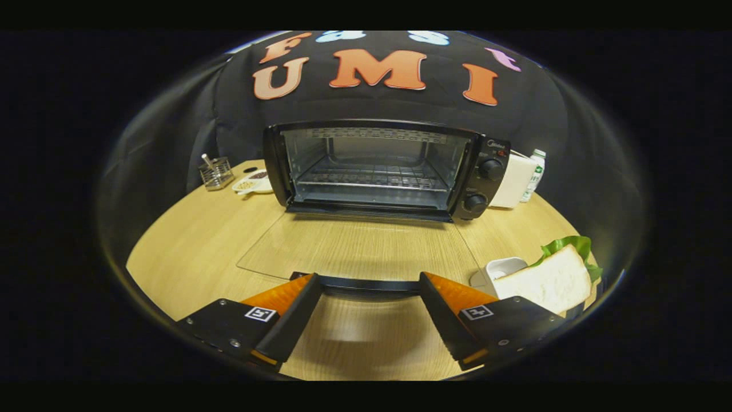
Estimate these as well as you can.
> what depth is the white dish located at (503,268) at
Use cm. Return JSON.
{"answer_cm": 20.2}
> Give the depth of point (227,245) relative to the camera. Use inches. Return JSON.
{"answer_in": 10.2}
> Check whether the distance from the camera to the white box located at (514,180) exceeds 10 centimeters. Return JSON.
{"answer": true}
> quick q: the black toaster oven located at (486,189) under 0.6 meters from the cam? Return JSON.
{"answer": true}
